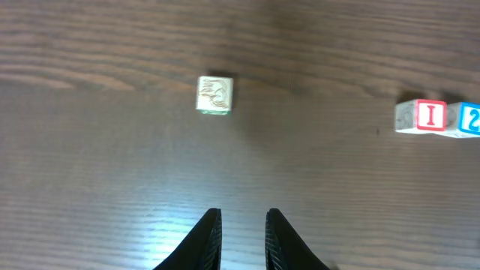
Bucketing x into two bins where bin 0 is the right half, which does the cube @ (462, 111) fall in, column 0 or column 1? column 0
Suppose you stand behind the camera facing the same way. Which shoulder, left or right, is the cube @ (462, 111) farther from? left
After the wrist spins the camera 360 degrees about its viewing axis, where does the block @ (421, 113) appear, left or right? right
